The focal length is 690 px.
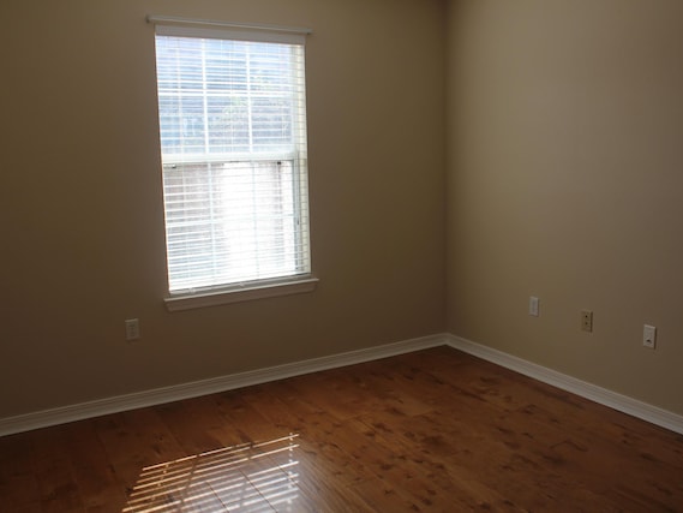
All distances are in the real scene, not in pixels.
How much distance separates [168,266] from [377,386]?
134 centimetres

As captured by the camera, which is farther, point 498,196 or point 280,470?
point 498,196

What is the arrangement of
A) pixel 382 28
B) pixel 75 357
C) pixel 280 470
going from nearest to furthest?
1. pixel 280 470
2. pixel 75 357
3. pixel 382 28

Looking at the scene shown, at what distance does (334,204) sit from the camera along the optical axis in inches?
163

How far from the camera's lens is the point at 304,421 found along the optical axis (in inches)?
136

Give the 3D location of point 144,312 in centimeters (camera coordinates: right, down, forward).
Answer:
(-104, 30, 365)

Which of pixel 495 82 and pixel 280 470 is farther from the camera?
pixel 495 82

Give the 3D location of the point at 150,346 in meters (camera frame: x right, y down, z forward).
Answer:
(-1.02, 0.48, 3.69)

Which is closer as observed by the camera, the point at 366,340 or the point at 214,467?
the point at 214,467

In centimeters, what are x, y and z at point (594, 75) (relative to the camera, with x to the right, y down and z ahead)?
(127, -91, 340)

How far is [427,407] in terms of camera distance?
3568 mm

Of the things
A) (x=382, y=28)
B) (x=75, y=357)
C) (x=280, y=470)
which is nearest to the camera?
(x=280, y=470)

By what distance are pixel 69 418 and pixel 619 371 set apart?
9.17 ft

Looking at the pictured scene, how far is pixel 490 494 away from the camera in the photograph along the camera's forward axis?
2.67 m

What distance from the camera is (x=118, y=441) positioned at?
3.25 m

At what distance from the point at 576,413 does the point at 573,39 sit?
75.0 inches

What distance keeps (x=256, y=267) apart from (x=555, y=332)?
5.67 ft

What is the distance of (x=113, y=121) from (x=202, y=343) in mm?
1267

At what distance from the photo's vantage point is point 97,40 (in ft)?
11.1

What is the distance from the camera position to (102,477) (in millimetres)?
2906

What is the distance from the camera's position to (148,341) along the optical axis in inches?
145

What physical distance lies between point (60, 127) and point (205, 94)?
2.47 ft

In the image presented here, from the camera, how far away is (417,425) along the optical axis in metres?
3.35
